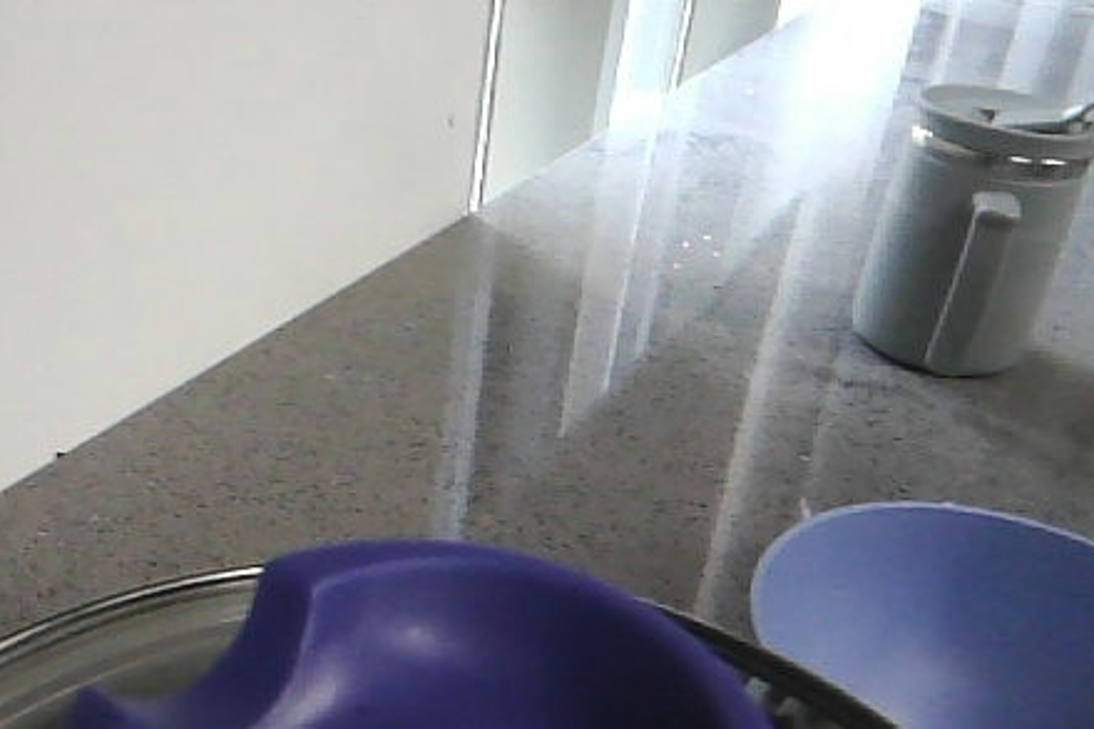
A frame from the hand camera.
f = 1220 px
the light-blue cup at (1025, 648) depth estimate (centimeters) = 40.0
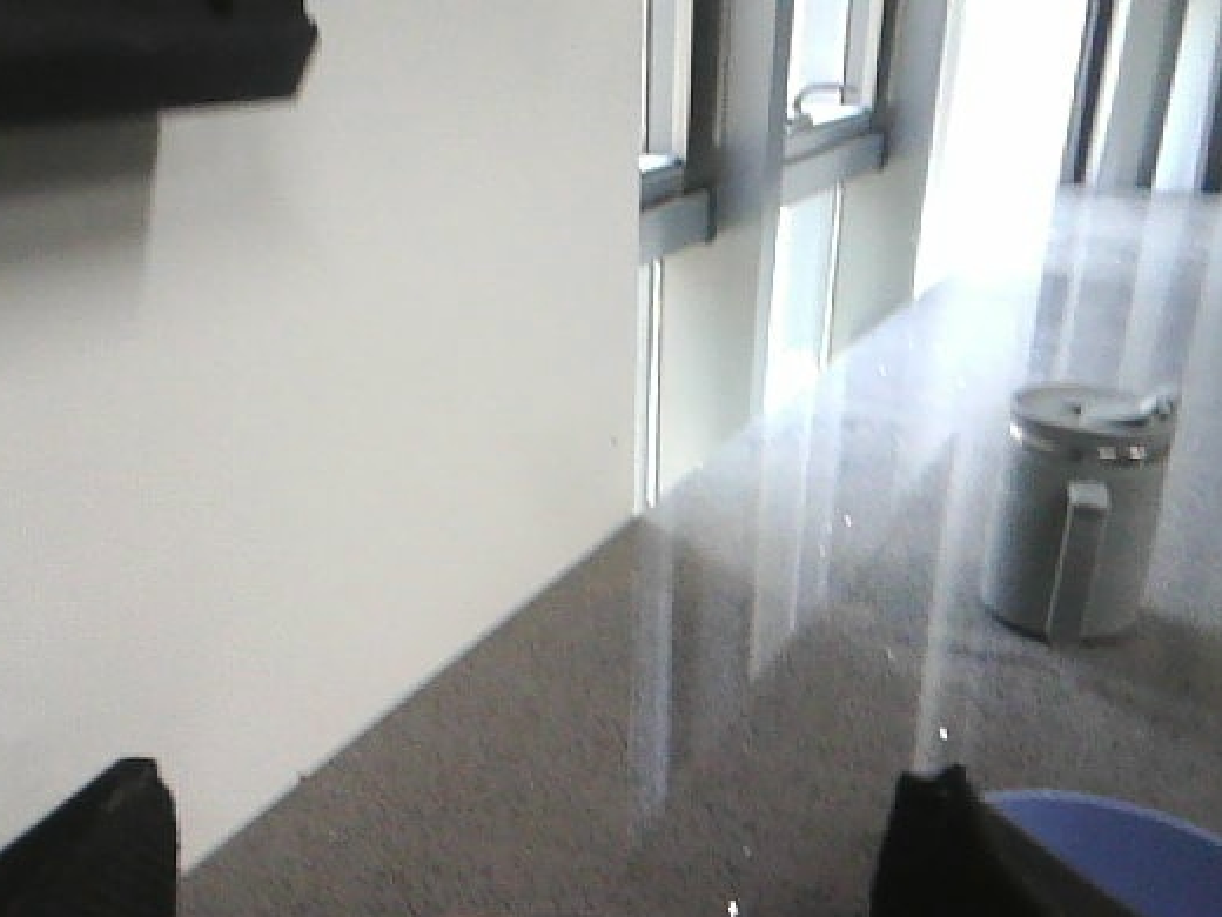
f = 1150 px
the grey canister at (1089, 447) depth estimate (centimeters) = 62.6
